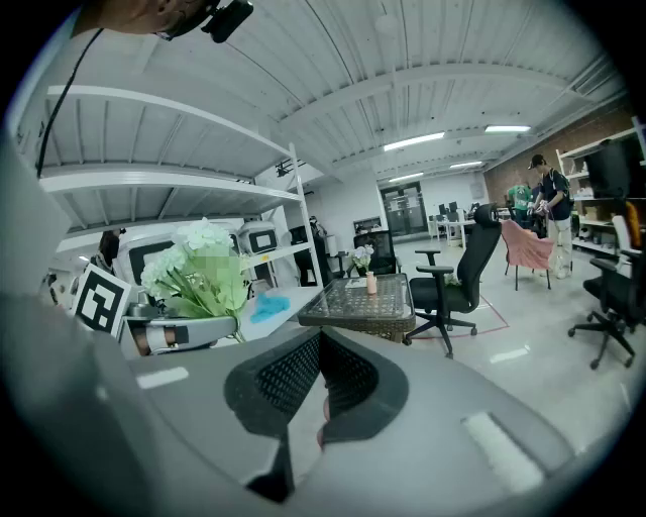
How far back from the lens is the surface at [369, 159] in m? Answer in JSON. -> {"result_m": 3.59}
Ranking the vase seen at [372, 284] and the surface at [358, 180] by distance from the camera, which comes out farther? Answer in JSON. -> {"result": "surface at [358, 180]"}
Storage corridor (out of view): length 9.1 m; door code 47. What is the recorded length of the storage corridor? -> The recorded length of the storage corridor is 9.1 m.
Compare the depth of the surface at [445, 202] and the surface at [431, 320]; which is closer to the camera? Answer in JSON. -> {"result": "surface at [431, 320]"}
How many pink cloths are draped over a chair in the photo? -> There is one pink cloth draped over a chair.
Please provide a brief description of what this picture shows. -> The picture shows a wide-angle view of a bright indoor workspace with office chairs, white shelving, flowers, a low table and people in the background, with a gripper in the foreground.
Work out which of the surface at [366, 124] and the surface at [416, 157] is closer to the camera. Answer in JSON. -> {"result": "surface at [366, 124]"}
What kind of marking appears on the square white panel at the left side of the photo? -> The panel bears a black and white blocky marker pattern made of squares.
